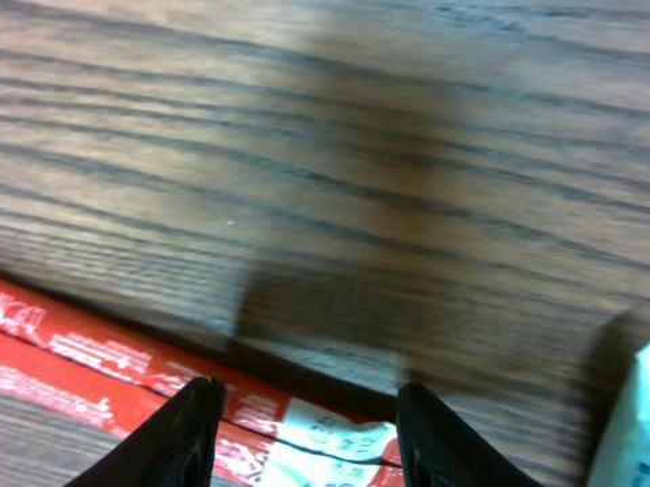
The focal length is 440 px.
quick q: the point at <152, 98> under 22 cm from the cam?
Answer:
Yes.
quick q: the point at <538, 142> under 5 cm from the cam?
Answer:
No.
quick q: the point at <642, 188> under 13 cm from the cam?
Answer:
Yes.
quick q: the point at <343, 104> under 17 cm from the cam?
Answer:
Yes.
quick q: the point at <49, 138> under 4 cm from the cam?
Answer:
No.
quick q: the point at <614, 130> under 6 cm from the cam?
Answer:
No.
